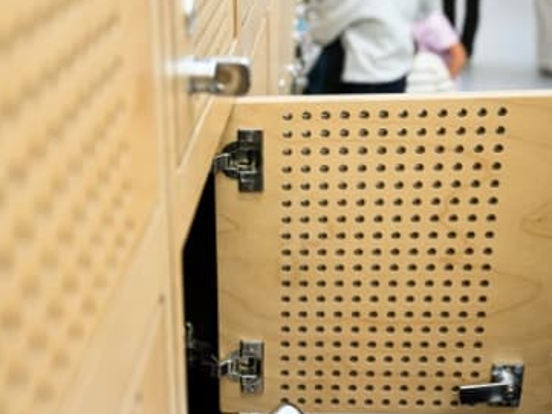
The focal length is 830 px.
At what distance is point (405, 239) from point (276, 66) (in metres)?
0.79

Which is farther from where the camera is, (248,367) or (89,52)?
(248,367)

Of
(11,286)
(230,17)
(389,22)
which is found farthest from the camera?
(389,22)

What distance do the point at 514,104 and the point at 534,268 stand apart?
0.77 feet

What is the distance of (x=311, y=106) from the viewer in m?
1.09

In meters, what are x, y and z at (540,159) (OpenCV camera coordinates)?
(0.34, -0.06, 1.13)

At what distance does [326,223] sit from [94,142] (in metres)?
0.72

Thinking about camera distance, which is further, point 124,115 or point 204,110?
point 204,110

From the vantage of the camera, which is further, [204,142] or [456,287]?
[456,287]

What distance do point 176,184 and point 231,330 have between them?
558 mm

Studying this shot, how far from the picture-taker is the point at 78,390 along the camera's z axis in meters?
0.43

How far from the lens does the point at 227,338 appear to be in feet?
3.96

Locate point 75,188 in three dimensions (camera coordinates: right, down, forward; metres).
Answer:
(-0.10, -0.01, 0.42)

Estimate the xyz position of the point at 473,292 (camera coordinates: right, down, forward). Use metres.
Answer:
(0.27, 0.12, 1.21)

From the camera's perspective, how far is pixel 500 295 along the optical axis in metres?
1.21

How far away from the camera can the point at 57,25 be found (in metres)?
0.39

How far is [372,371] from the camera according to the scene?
4.10 ft

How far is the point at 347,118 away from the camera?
1101mm

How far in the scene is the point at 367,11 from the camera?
10.4 feet

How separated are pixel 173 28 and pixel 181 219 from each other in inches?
6.5

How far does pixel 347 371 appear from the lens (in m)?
1.25

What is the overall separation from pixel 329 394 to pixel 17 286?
3.17 ft

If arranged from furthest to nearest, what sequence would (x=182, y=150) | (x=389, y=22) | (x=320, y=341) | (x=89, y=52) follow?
(x=389, y=22)
(x=320, y=341)
(x=182, y=150)
(x=89, y=52)
